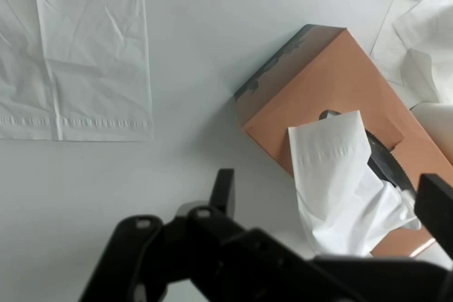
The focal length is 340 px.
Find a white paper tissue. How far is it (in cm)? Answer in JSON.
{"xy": [335, 180], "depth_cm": 25.8}
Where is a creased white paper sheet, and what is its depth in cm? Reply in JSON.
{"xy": [95, 79], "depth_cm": 36.5}
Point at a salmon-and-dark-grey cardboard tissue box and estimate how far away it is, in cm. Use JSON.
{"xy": [326, 79], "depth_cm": 27.1}
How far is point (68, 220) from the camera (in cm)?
42.1
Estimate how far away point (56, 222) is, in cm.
41.9
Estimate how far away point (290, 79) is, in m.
0.271
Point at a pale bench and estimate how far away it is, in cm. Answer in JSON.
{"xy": [188, 43], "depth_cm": 36.4}
